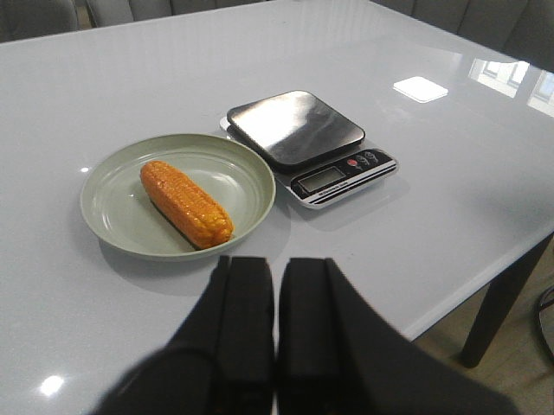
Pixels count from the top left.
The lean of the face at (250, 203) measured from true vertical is 71°.
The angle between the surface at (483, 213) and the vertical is 90°.
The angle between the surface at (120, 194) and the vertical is 76°.
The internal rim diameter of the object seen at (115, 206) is 18.8cm.
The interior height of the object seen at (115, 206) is 2.3cm.
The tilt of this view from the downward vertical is 47°.
